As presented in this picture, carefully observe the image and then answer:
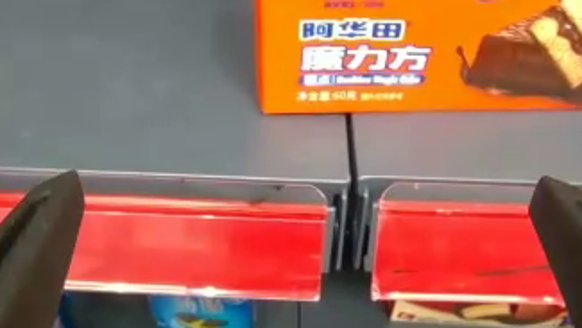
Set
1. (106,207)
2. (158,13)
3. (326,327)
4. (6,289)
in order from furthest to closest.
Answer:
(326,327)
(158,13)
(106,207)
(6,289)

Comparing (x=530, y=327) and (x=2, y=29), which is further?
(x=530, y=327)

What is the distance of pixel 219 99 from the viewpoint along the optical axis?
0.27m

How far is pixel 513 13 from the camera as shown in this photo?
0.24 meters

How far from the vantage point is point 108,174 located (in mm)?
234

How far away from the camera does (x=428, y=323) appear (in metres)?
0.64

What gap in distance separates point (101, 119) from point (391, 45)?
0.13m

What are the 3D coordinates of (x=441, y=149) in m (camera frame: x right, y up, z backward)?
(0.064, 0.006, -0.258)

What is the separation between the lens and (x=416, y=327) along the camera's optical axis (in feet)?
2.09

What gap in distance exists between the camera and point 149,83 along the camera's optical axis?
0.901 ft

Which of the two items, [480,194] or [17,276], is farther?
[480,194]

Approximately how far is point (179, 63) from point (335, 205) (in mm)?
105

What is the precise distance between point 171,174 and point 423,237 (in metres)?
0.11

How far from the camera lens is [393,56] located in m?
0.25

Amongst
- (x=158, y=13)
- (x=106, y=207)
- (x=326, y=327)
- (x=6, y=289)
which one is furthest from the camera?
(x=326, y=327)

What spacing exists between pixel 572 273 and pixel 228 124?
0.572 ft

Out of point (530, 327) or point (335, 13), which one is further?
point (530, 327)

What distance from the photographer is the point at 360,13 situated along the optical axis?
235mm

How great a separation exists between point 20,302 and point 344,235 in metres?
0.17

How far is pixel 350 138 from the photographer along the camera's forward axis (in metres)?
0.27

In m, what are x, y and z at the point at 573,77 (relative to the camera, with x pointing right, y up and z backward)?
(0.123, 0.037, -0.265)

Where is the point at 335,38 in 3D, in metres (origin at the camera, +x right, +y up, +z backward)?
(0.017, 0.050, -0.241)

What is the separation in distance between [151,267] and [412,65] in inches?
5.45
